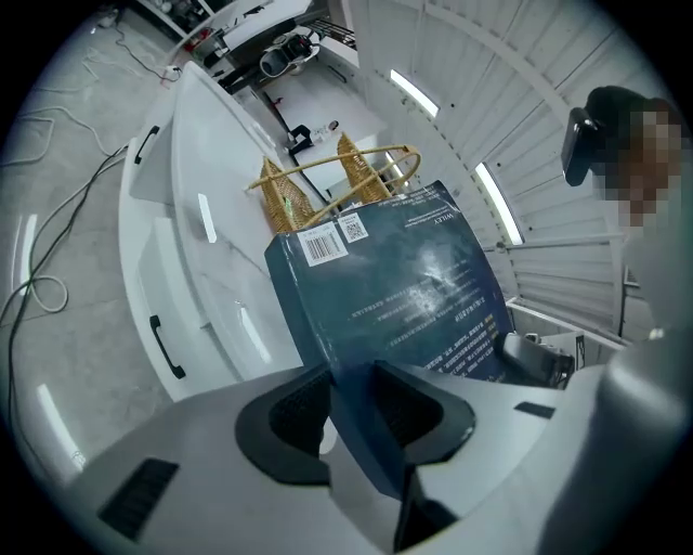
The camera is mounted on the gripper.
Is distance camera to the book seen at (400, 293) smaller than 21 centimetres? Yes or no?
Yes
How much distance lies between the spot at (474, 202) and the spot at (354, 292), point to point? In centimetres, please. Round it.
Approximately 380 centimetres.
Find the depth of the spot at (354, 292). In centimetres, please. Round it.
I'd estimate 11 centimetres.
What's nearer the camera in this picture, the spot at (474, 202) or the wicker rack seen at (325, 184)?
The spot at (474, 202) is closer to the camera.
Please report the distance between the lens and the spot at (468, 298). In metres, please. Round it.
The spot at (468, 298) sits about 0.12 metres away.
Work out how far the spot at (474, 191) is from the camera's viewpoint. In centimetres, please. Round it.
Roughly 239 centimetres from the viewpoint.
